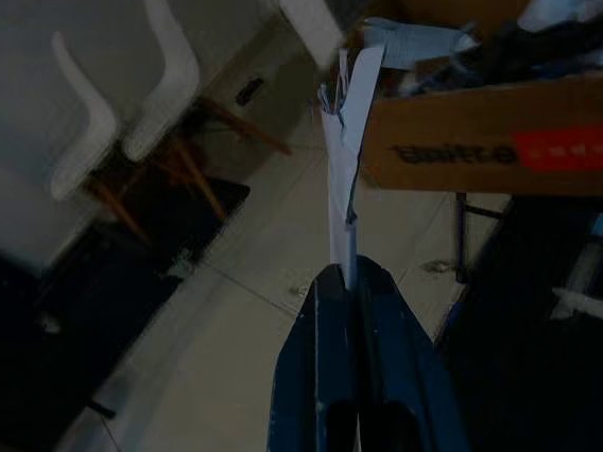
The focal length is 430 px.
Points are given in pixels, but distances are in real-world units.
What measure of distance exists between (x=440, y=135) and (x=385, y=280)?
440mm

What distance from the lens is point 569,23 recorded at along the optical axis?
1.611ft

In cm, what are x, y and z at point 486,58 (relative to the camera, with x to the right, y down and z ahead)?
(23.4, -21.1, 52.9)

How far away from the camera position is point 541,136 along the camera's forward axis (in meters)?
0.42

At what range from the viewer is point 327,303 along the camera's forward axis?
80 mm

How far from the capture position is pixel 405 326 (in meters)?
0.08

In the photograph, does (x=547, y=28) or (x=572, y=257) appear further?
(x=572, y=257)

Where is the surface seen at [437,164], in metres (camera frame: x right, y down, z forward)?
(0.174, -0.078, 0.540)

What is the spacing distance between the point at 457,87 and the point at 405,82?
0.09m

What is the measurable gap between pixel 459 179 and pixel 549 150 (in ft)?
0.42

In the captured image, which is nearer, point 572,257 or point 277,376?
point 277,376

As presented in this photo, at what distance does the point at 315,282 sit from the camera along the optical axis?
3.50 inches

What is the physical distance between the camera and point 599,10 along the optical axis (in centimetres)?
48.4

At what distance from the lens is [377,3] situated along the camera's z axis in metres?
0.67

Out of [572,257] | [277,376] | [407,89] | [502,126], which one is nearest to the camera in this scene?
[277,376]

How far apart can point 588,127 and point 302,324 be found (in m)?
0.42

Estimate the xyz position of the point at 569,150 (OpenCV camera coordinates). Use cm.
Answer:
(26.8, -7.6, 41.8)

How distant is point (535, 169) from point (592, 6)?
8.60 inches

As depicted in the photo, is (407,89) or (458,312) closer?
(407,89)

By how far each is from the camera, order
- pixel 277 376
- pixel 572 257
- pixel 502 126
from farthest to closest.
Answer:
pixel 572 257 → pixel 502 126 → pixel 277 376

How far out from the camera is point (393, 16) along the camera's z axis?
0.69m

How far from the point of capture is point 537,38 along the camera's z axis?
19.65 inches

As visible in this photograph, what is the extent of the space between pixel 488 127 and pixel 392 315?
0.42 meters
